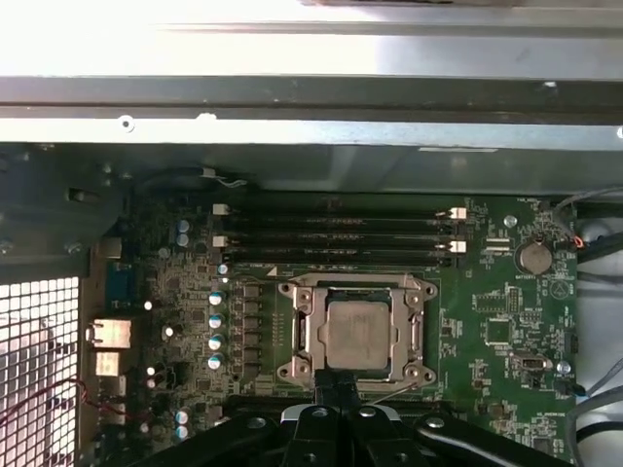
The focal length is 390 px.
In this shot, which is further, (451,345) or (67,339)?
(451,345)

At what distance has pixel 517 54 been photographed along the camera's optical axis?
0.277m

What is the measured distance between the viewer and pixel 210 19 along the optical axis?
0.935 ft

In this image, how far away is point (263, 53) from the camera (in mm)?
284

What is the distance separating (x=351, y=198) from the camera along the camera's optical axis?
25.4cm

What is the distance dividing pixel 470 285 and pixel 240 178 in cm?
16.2

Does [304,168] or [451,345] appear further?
[451,345]

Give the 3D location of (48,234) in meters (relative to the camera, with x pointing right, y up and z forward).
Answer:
(-0.115, 0.001, 0.168)

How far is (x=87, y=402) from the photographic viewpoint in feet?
0.741

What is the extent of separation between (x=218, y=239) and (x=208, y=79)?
142 millimetres

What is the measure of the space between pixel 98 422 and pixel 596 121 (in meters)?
0.290

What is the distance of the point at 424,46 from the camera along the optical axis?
280mm

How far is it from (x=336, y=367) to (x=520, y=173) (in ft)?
0.503

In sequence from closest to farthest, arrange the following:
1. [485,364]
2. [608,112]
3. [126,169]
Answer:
1. [608,112]
2. [126,169]
3. [485,364]

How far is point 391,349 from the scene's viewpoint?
0.244 m

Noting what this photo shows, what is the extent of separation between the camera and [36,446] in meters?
0.188

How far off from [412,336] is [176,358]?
15.5 cm

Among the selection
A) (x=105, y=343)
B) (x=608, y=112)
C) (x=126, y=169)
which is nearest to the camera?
(x=608, y=112)

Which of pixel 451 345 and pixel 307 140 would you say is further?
pixel 451 345

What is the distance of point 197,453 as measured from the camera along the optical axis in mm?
92

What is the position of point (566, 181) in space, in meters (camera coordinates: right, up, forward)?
(0.137, 0.030, 0.203)

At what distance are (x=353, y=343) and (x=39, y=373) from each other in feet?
0.561

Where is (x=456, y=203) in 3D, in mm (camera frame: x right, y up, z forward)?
(96, 22, 251)
